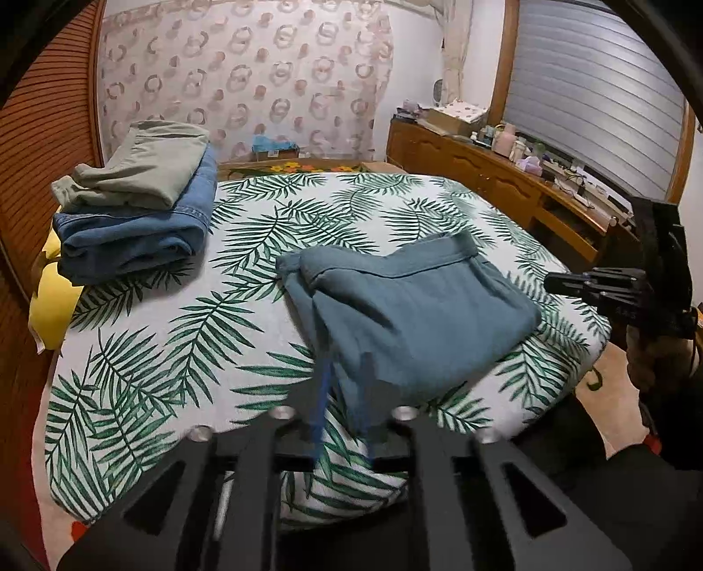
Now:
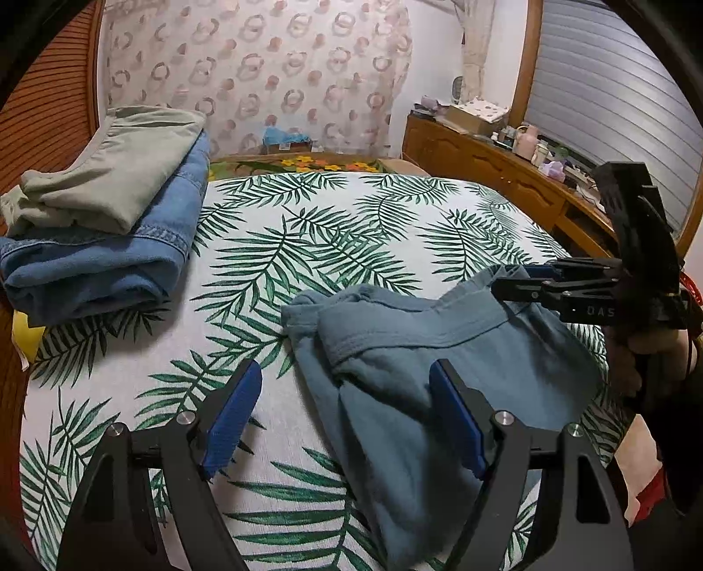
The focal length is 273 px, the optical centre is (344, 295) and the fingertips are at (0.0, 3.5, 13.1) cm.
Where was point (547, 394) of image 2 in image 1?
[477, 317]
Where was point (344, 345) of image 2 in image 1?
[316, 267]
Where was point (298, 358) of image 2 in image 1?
[287, 287]
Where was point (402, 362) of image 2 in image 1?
[354, 277]
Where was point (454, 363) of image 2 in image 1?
[395, 288]
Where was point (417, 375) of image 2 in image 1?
[365, 287]
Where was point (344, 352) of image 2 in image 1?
[316, 271]
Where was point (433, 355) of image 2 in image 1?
[378, 280]
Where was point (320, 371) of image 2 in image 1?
[301, 290]
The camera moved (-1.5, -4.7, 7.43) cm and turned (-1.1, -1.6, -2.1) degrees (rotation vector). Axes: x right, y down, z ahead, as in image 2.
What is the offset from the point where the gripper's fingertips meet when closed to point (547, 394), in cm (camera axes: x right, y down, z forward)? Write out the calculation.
In image 1: (477, 317)
Lens distortion: too large to triangulate
Depth by eye ≈ 13.2 cm
Right of the camera ≈ 13.1 cm
Down from the camera ≈ 6.4 cm
Offset = (right, down, depth) − fingertips = (13.1, 6.4, 13.2) − (0.0, 3.5, 13.1) = (13.1, 2.9, 0.1) cm
Would closing now pinch that exact spot? no
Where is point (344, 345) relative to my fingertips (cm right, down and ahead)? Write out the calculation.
In image 1: (316, 267)
Lens distortion: small
With the camera's turn undone = (316, 267) rotated by (1.1, 1.6, 2.1) degrees = (325, 261)
Parallax in y = 261 − 345 = -84 px
Pixels from centre = 261 − 295 = -34 px
Depth = (focal length × move down − pixels from centre × move ahead) ÷ parallax = (273 × (-4.7) − (-34) × 7.43) ÷ (-84) = (-1283.1 − (-252.62)) ÷ (-84) = -1030.48 ÷ (-84) = 12.3 cm
Right of the camera = (x − centre x) × depth ÷ focal length = (344 − 344) × 12.3 ÷ 273 = 0.0 cm
Down from the camera = (y − centre y) × depth ÷ focal length = (345 − 295) × 12.3 ÷ 273 = 2.3 cm
Offset = (right, down, depth) − fingertips = (0.0, 2.3, 12.3) − (0.0, 3.5, 13.1) = (0.0, -1.2, -0.8) cm
Would closing now pinch that exact spot? maybe
